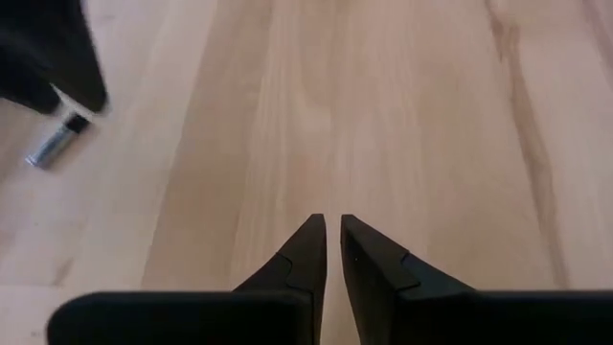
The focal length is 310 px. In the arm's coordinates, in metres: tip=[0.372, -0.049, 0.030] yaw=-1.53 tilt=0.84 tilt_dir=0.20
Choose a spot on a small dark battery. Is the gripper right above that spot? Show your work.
Small dark battery: at (41, 158)
Spot straight below the gripper: (345, 255)
Error right in the picture ~ -0.201 m
Error up in the picture ~ 0.072 m
Picture right, in the arm's axes = (cos(yaw), sin(yaw)) = (cos(-1.53), sin(-1.53)) = (0.041, -0.999)
Picture up, in the arm's axes = (-sin(yaw), cos(yaw)) = (0.999, 0.041)
Move = error right * picture right + error up * picture up = -0.201 * (0.041, -0.999) + 0.072 * (0.999, 0.041) = (0.064, 0.204) m
Target = tip + move = (0.372, -0.049) + (0.064, 0.204) = (0.436, 0.155) m
Length of the move = sqrt(0.064**2 + 0.204**2) = 0.214 m
Lined up (within 0.02 m)? 0.214 >= 0.02, so no
